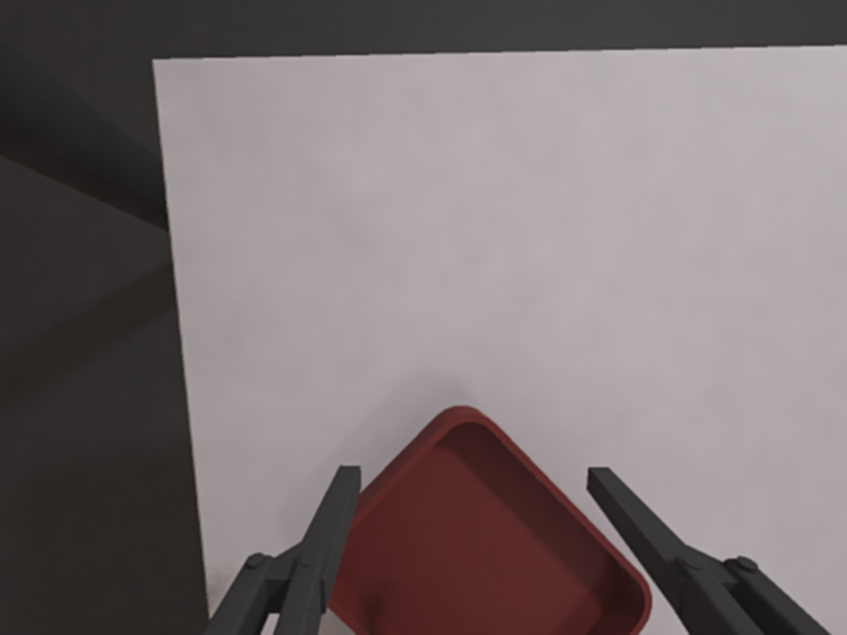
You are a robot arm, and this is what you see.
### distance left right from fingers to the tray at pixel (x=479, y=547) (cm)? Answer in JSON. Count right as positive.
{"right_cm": 1.7}

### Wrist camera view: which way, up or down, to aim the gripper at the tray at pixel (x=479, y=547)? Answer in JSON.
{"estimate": "down"}

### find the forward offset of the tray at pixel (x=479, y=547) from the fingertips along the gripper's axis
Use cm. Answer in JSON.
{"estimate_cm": 8.4}

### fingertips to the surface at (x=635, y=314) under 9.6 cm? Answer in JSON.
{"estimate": false}

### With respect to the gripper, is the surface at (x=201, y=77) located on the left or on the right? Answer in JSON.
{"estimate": "left"}

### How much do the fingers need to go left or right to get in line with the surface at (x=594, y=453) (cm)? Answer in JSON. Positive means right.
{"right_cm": 10.5}

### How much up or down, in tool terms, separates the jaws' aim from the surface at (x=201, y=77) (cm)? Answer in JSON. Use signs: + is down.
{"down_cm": -21.5}

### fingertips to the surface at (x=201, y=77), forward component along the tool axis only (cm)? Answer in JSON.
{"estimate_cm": 11.9}

